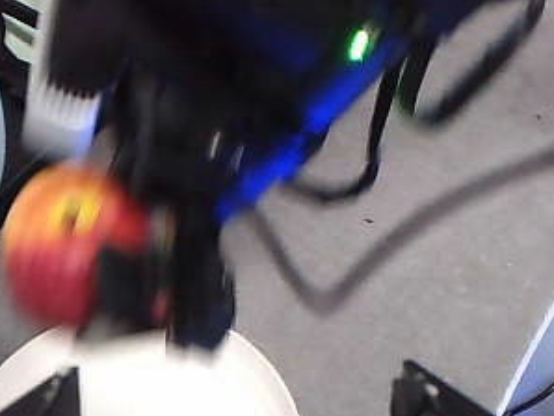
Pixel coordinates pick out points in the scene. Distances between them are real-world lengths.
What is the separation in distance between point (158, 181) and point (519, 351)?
0.321 m

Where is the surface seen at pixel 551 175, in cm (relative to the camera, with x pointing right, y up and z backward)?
(19.0, 2.3, -59.9)

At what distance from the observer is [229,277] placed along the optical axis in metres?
0.308

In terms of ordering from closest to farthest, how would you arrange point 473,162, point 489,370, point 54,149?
point 54,149, point 489,370, point 473,162

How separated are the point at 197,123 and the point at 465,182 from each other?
14.04 inches

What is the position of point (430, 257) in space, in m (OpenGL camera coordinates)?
(0.101, -0.033, -0.563)

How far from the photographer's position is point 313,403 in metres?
0.506

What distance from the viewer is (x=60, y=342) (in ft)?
1.699

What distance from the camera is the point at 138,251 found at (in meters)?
0.287

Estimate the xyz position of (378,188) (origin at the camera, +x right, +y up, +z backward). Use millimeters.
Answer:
(71, 14, -597)

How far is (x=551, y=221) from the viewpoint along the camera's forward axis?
57.7 cm

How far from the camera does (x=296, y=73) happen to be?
27.4 cm

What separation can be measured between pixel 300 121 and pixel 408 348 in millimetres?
274

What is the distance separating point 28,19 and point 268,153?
0.383m

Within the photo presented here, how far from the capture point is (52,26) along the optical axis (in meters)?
0.269

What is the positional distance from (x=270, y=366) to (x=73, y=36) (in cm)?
28.6

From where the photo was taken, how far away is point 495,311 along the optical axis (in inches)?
21.23

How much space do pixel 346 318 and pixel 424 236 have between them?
0.083m

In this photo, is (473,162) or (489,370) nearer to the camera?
(489,370)

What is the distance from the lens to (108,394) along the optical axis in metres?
0.505

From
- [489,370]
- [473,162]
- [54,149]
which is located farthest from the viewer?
[473,162]

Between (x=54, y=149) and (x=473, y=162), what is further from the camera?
(x=473, y=162)

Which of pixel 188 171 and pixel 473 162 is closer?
pixel 188 171
